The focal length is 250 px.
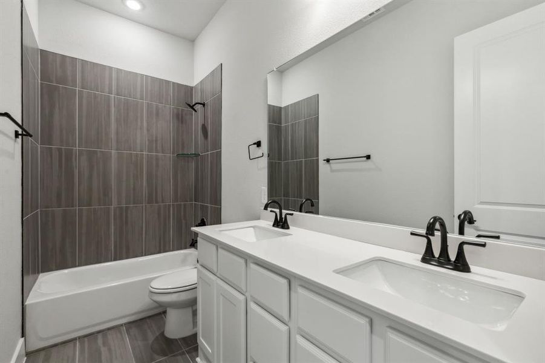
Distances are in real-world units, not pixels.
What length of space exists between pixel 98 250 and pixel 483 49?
3.18m

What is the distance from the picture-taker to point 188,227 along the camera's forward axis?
3.10m

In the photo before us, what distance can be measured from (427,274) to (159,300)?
72.2 inches

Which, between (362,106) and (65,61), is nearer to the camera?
(362,106)

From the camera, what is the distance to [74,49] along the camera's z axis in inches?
95.5

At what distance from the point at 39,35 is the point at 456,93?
10.5 feet

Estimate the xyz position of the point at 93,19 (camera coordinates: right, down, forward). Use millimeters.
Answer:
(-1779, -1613, 2518)

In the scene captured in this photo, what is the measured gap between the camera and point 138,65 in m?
2.78

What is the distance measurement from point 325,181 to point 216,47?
6.63ft

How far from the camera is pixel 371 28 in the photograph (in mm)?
1246

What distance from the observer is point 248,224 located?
1835mm

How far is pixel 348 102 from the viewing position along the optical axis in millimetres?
1354

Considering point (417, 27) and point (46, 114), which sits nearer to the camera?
point (417, 27)

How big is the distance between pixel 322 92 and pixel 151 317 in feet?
7.96

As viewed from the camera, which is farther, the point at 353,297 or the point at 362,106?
the point at 362,106

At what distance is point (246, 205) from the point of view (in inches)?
86.4

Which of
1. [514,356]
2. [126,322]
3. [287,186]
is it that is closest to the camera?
[514,356]

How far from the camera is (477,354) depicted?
0.46 m

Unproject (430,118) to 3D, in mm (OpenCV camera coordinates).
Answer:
(642, -256, 1027)

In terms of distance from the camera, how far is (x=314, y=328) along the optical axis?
0.81 m

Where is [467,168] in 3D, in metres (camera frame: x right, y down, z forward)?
(0.71, -0.05, 0.93)

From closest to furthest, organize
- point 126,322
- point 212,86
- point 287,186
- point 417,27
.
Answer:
point 417,27 < point 287,186 < point 126,322 < point 212,86

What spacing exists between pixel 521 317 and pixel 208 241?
133cm
